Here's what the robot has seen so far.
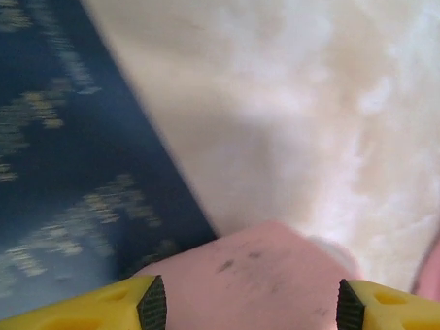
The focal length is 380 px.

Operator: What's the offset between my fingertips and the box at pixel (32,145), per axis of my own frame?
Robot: left by 5.9 cm / up by 3.1 cm / forward by 2.2 cm
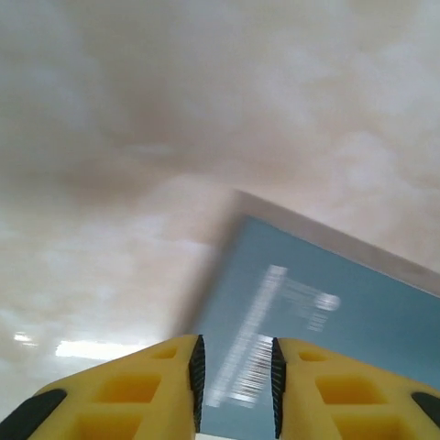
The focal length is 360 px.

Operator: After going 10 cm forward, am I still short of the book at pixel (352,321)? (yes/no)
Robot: no
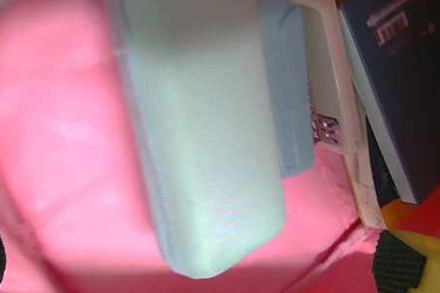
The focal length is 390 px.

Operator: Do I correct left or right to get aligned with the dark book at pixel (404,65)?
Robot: right
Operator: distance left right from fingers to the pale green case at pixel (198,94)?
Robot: right by 0.4 cm
